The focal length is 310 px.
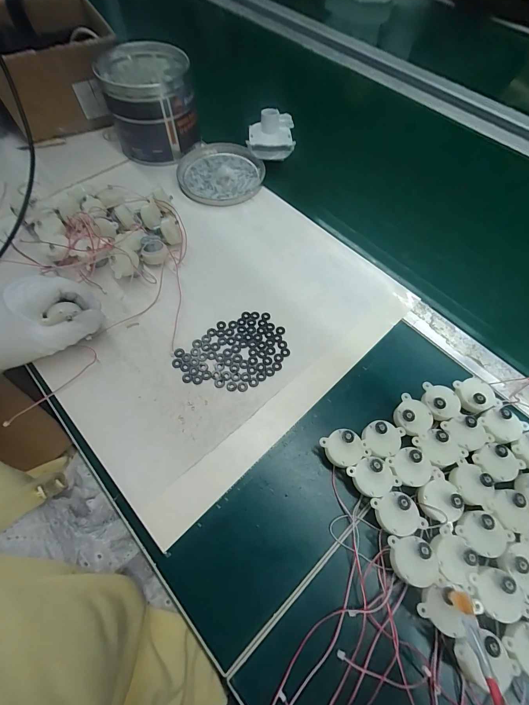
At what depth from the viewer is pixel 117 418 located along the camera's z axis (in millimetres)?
304

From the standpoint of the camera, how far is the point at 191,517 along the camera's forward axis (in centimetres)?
26.9

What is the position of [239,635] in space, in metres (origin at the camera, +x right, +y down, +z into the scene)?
(-0.019, 0.215, 0.234)

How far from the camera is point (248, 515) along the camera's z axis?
0.887ft

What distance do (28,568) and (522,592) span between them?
356mm

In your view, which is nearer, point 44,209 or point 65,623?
point 65,623

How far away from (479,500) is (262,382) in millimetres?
215

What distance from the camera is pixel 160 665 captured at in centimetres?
30.5

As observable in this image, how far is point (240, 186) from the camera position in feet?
1.52

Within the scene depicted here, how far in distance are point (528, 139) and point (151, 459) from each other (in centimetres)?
80.8

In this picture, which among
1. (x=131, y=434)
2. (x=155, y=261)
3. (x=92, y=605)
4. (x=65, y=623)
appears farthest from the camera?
(x=155, y=261)

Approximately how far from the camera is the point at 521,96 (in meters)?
0.85

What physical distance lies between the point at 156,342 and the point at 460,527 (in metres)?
0.33

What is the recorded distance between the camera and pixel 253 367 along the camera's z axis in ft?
1.09

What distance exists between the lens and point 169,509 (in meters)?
0.27

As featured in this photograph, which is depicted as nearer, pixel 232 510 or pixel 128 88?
pixel 232 510

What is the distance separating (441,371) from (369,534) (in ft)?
0.60

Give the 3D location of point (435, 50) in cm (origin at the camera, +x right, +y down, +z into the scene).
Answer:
(51.7, -91.4, 92.7)

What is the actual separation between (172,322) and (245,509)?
212mm

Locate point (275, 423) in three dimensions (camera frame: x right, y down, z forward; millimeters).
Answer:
(12, 71, 307)

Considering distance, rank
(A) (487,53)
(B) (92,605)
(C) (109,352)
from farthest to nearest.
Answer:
1. (A) (487,53)
2. (C) (109,352)
3. (B) (92,605)

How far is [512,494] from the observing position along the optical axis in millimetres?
254
